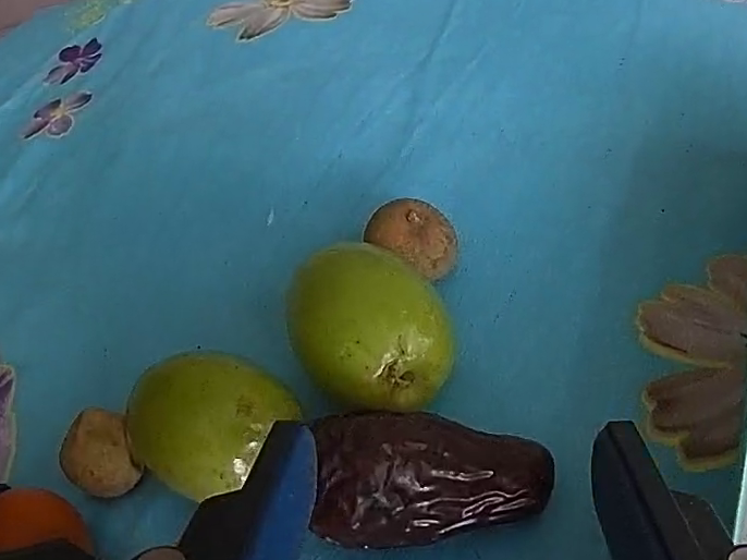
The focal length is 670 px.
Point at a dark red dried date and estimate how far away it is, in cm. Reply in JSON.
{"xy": [399, 477], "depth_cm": 12.7}
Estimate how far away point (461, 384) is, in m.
0.168
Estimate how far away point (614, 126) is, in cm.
23.0
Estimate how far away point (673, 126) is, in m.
0.225
